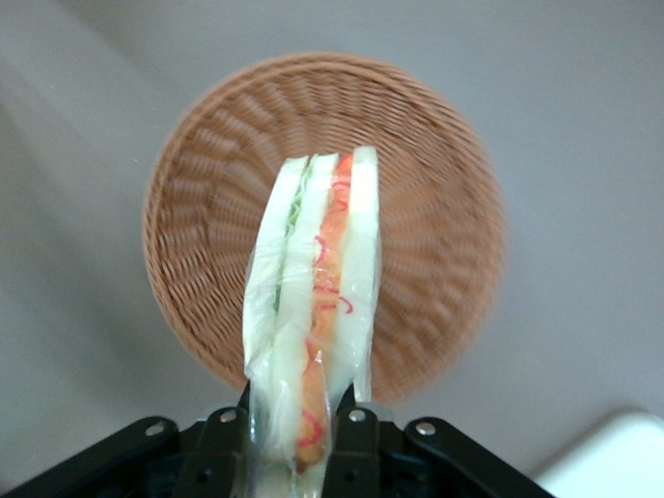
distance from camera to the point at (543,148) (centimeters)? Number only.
35
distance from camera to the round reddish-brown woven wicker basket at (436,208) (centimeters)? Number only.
35
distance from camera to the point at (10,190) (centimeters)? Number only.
40
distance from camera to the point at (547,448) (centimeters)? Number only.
39
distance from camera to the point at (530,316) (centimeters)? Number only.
37
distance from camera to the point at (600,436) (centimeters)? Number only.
38
